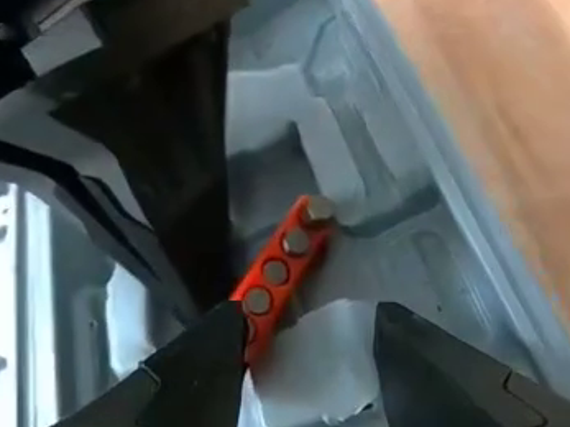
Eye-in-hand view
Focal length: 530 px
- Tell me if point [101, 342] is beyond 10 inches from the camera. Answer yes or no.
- no
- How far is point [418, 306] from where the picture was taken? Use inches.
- about 4.6 inches
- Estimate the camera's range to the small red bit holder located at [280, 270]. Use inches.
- about 4.8 inches
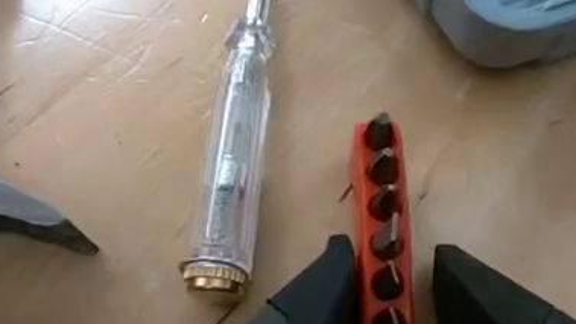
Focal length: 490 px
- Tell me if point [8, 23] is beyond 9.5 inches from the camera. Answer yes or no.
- no
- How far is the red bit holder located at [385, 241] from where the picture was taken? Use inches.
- about 3.8 inches
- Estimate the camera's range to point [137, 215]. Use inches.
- about 4.5 inches
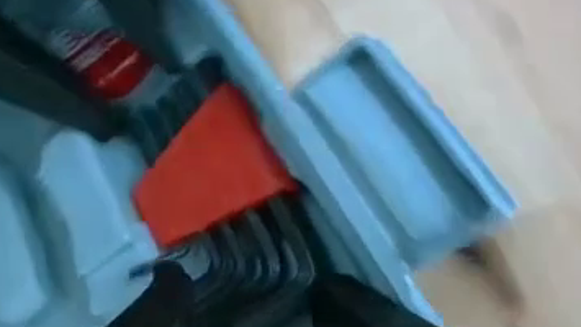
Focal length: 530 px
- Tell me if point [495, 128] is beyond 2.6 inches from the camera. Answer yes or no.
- yes
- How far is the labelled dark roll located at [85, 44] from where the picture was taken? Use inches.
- about 5.4 inches
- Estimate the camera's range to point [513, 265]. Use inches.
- about 4.6 inches
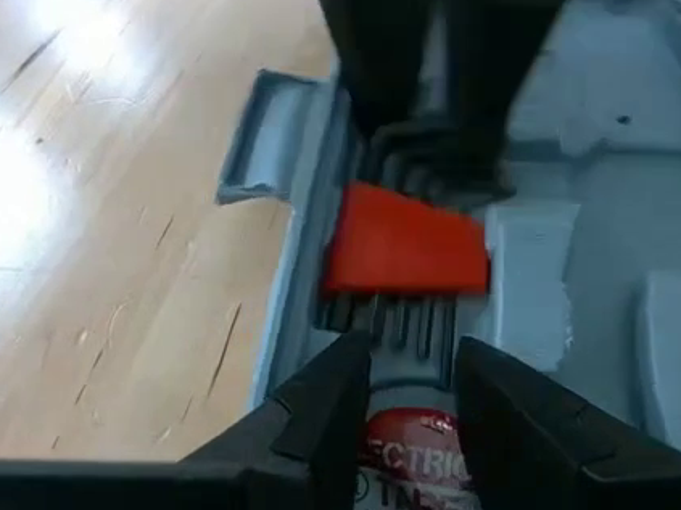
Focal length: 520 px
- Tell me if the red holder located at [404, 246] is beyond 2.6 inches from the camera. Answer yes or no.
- yes
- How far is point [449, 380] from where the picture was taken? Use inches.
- about 4.2 inches
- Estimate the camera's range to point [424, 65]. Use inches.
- about 4.6 inches
